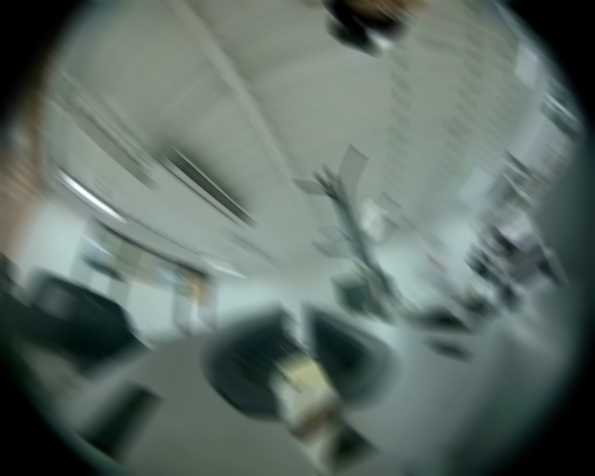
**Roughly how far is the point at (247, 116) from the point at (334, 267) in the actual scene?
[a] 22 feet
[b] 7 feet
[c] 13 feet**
[a]

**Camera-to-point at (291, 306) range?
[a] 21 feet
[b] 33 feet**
[a]

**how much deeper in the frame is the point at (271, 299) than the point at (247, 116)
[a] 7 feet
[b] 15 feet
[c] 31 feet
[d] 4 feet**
[b]

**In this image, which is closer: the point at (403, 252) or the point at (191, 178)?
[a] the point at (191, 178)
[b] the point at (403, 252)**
[a]

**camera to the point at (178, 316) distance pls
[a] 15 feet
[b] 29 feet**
[a]

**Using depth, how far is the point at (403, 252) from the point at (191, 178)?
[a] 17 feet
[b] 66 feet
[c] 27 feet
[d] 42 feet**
[c]

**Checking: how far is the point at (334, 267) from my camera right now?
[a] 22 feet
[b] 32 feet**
[a]

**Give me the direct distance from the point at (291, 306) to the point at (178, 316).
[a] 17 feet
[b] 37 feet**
[a]

